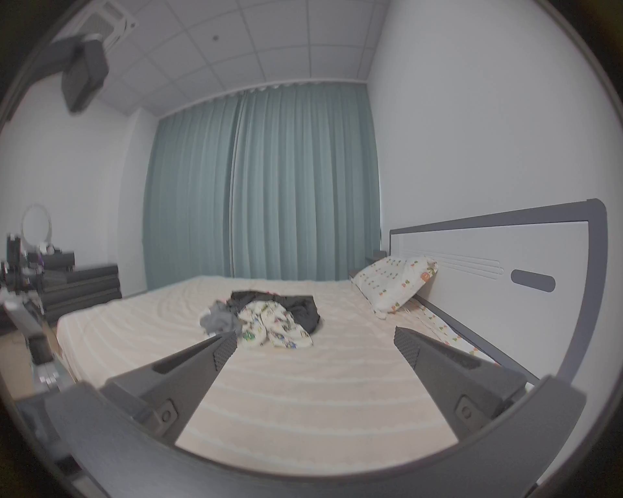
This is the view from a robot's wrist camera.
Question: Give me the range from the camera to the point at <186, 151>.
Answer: 1.791 metres.

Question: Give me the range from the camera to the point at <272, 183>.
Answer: 1.775 metres.

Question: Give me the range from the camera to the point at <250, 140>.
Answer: 1.751 metres.

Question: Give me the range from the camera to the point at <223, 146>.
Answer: 1.764 metres.

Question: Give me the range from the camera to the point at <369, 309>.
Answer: 0.825 metres.

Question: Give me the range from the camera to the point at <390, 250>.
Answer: 1.419 metres.

